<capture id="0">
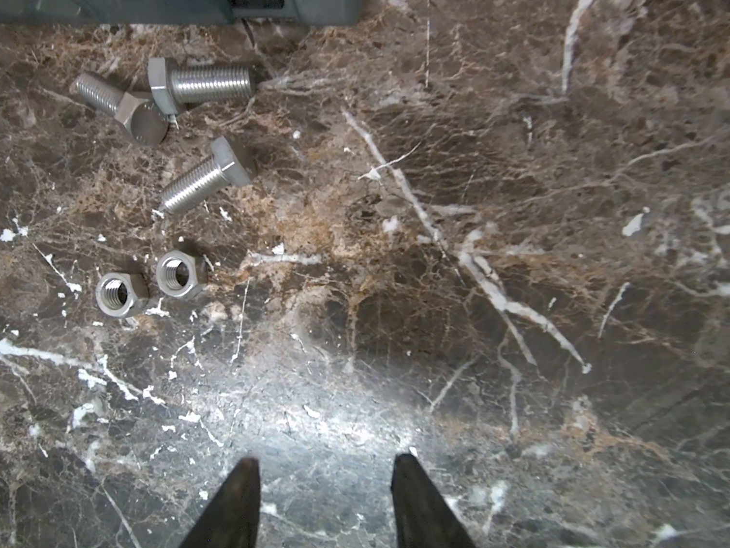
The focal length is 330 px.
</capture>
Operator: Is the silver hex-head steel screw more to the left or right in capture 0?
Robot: Left
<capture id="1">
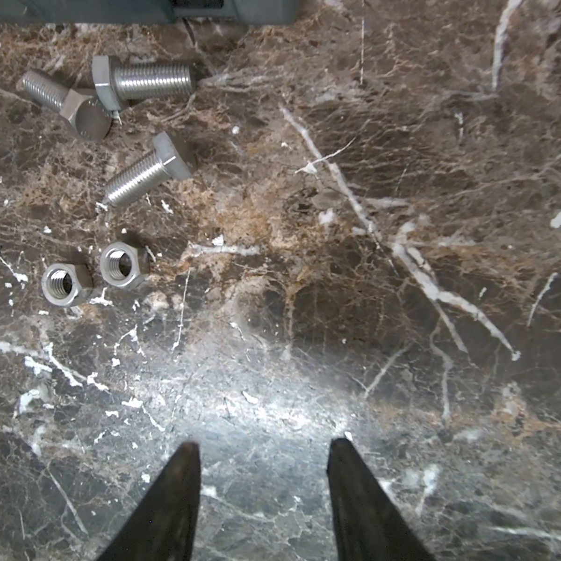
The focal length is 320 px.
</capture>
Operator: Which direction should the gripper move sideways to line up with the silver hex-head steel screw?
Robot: Left
